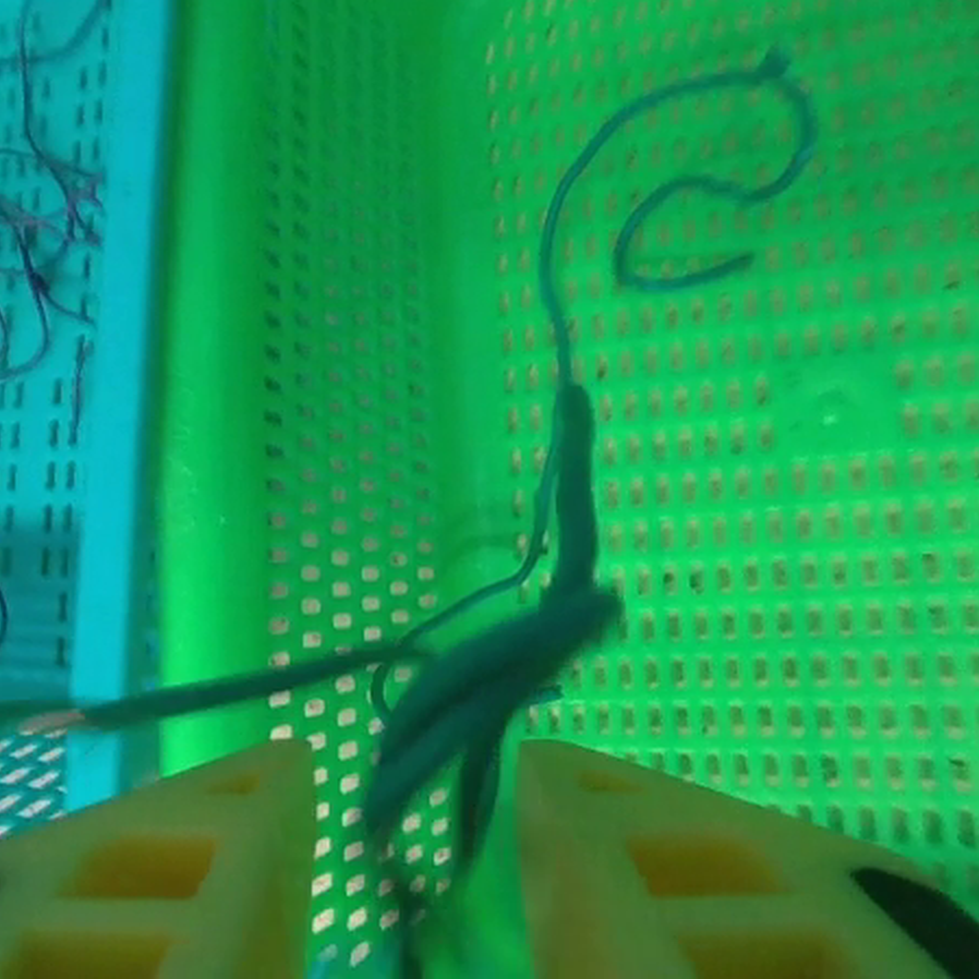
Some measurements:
how far till the fingertips are even with the green basket at x=792, y=631
Roughly is fine. Reply in plain English.
Answer: The green basket at x=792, y=631 is 102 mm ahead.
For the next grasp on the green basket at x=792, y=631, shift left or shift right? Reply in plain English.
Answer: Going by the photo, right.
